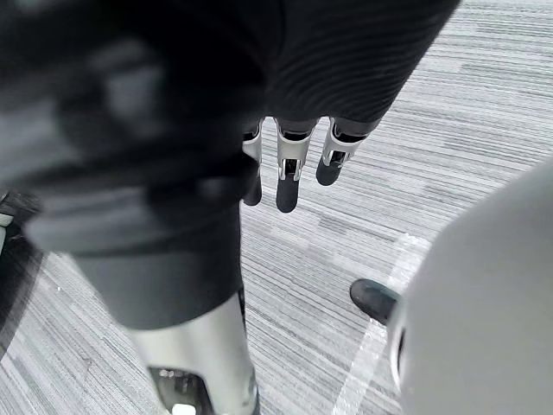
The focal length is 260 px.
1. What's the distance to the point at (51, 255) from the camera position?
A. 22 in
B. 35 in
B
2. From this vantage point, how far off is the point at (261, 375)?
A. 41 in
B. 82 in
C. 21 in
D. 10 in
C
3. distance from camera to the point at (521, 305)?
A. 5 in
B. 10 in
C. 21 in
A
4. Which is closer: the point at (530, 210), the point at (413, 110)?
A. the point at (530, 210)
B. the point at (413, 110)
A
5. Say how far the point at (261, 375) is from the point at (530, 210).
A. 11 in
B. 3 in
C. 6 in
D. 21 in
D
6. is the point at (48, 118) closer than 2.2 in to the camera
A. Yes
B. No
A
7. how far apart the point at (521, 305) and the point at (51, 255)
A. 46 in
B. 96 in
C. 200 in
A
